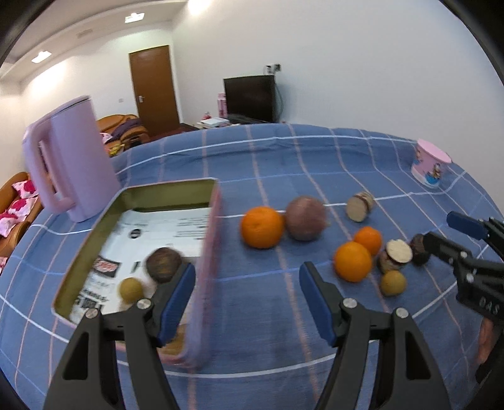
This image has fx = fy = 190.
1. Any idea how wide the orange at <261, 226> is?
44 mm.
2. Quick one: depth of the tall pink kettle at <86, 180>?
243 mm.
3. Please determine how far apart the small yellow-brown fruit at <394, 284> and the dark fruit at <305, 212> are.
114 mm.
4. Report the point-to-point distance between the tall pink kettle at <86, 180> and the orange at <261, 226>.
304 mm.
